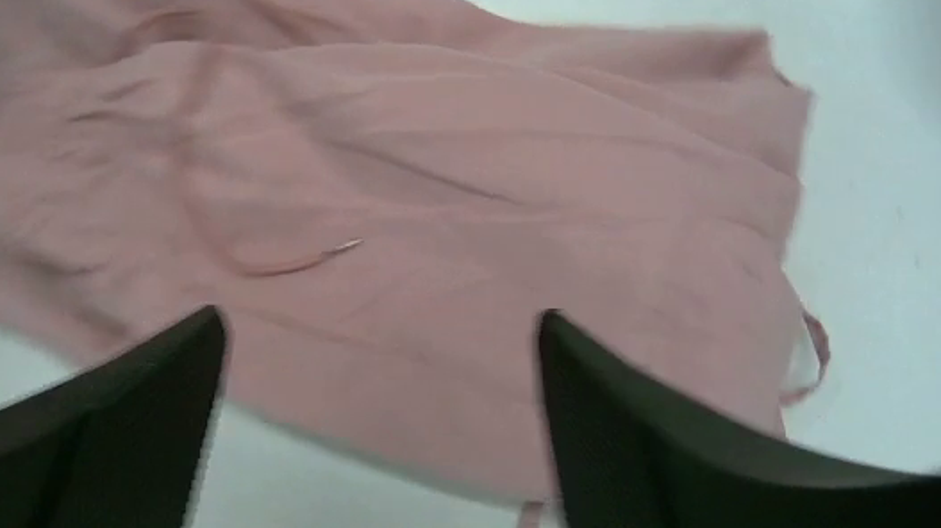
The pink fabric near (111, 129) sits 30.4 cm from the gripper's fingertips.
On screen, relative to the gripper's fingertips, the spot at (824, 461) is lower.
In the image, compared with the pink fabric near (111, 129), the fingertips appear lower.
